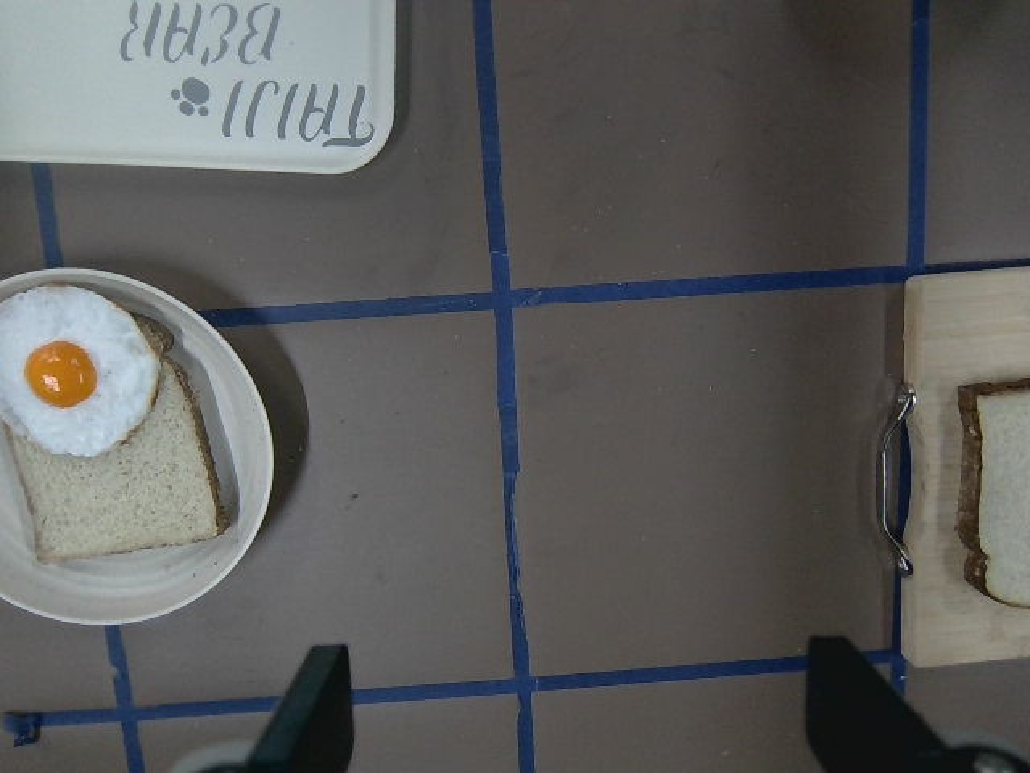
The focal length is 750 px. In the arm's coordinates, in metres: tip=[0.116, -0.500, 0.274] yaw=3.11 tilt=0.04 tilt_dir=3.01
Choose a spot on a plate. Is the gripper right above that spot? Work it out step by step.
Plate: pixel (145, 583)
Spot straight below the gripper: (522, 431)
Error right in the image ≈ -0.222 m
Error up in the image ≈ -0.081 m
Image right, in the arm's axes = (cos(yaw), sin(yaw)) = (cos(3.11), sin(3.11)) = (-1.000, 0.032)
Image up, in the arm's axes = (-sin(yaw), cos(yaw)) = (-0.032, -1.000)
Move = error right × image right + error up × image up = -0.222 × (-1.000, 0.032) + (-0.081) × (-0.032, -1.000) = (0.225, 0.074) m
Target = tip + move = (0.116, -0.500) + (0.225, 0.074) = (0.341, -0.426) m
Length of the move = √(0.225² + 0.074²) = 0.237 m
Lined up (within 0.02 m)? 0.237 ≥ 0.02, so no
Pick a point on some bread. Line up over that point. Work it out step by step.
Bread: pixel (992, 409)
Spot straight below the gripper: (522, 431)
Error right in the image ≈ 0.259 m
Error up in the image ≈ 0.009 m
Image right, in the arm's axes = (cos(yaw), sin(yaw)) = (cos(3.11), sin(3.11)) = (-1.000, 0.032)
Image up, in the arm's axes = (-sin(yaw), cos(yaw)) = (-0.032, -1.000)
Move = error right × image right + error up × image up = 0.259 × (-1.000, 0.032) + 0.009 × (-0.032, -1.000) = (-0.259, -0.001) m
Target = tip + move = (0.116, -0.500) + (-0.259, -0.001) = (-0.143, -0.501) m
Length of the move = √((-0.259)² + (-0.001)²) = 0.259 m
Already lined up (within 0.02 m)? 0.259 ≥ 0.02, so no
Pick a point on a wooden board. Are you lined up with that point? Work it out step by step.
Wooden board: pixel (968, 321)
Spot straight below the gripper: (522, 431)
Error right in the image ≈ 0.250 m
Error up in the image ≈ 0.058 m
Image right, in the arm's axes = (cos(yaw), sin(yaw)) = (cos(3.11), sin(3.11)) = (-1.000, 0.032)
Image up, in the arm's axes = (-sin(yaw), cos(yaw)) = (-0.032, -1.000)
Move = error right × image right + error up × image up = 0.250 × (-1.000, 0.032) + 0.058 × (-0.032, -1.000) = (-0.252, -0.050) m
Target = tip + move = (0.116, -0.500) + (-0.252, -0.050) = (-0.136, -0.550) m
Length of the move = √((-0.252)² + (-0.050)²) = 0.257 m
Lined up (within 0.02 m)? 0.257 ≥ 0.02, so no
